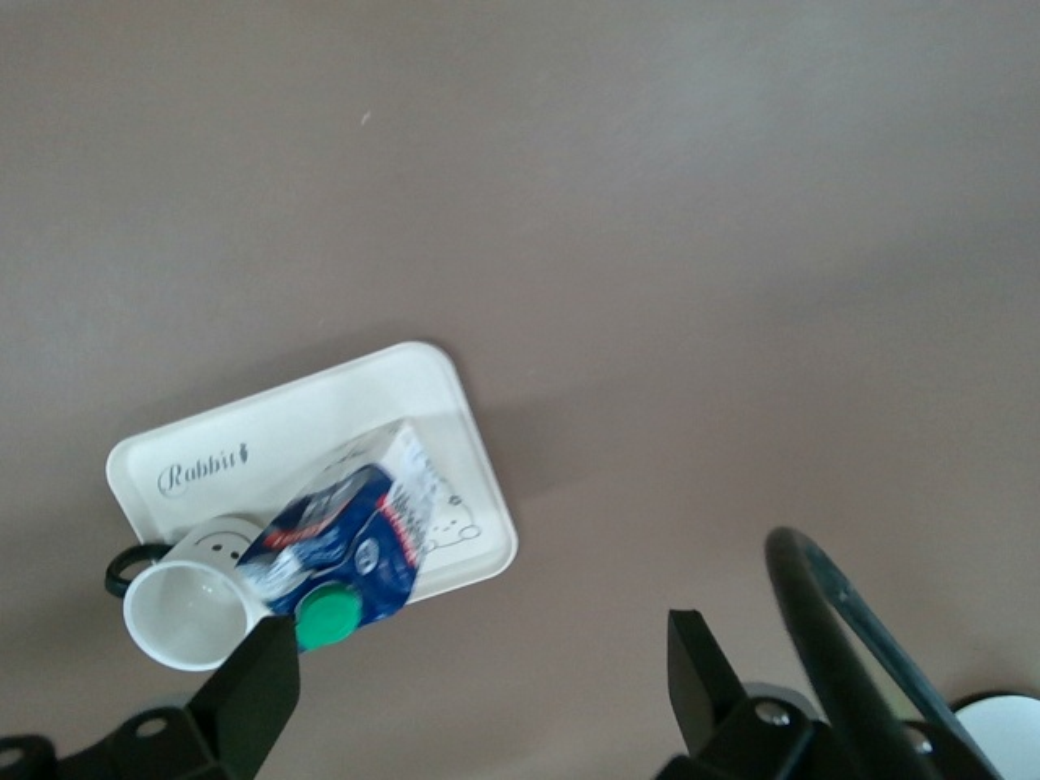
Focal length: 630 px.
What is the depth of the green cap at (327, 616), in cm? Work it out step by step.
Physical span ≈ 3.0 cm
Endpoints: (318, 588), (336, 640)
Span in pixels = √((336 − 318)² + (640 − 588)²) = 55 px
Depth = focal length × physical span ÷ span in pixels = 630 × 3.0 ÷ 55 = 34.4 cm
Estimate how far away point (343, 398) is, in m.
0.52
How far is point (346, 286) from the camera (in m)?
0.50
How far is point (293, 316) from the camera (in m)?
0.50
